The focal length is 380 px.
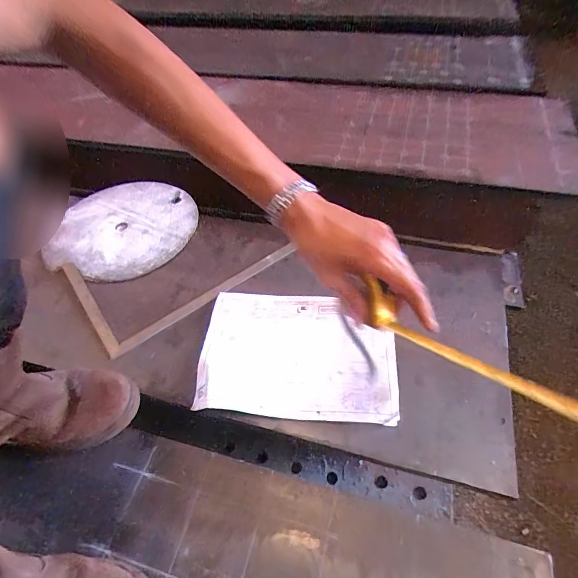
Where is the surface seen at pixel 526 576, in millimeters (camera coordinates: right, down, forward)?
(246, 298, 389)

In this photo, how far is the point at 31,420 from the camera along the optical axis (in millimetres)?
462

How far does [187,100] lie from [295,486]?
43.0 centimetres

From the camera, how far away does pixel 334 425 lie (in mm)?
508

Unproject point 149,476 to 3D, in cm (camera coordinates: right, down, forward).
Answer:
(-17.7, 23.8, 47.6)

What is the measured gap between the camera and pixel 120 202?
0.865 metres

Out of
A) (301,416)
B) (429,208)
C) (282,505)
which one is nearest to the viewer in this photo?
(282,505)

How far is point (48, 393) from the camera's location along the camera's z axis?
1.602 feet

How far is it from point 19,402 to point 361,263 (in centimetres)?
44.8

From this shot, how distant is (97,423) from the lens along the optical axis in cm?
49.3

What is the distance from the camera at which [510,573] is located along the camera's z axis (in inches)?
15.48

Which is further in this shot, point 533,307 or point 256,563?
point 533,307

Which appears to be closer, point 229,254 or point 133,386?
point 133,386

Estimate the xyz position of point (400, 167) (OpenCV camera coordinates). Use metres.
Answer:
(0.274, -0.299, 0.924)

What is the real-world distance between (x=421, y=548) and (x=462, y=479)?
3.91 inches

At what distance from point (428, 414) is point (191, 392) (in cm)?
33.6

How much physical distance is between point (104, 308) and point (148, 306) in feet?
0.254

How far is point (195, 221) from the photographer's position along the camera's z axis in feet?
2.633

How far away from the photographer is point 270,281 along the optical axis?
687mm

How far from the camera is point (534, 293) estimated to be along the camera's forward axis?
5.369 feet

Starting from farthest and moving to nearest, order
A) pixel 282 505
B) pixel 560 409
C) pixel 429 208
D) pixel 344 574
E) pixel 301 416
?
pixel 429 208 > pixel 301 416 > pixel 282 505 > pixel 344 574 > pixel 560 409

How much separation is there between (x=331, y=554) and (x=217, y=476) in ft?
0.515

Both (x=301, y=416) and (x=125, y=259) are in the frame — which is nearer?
(x=301, y=416)
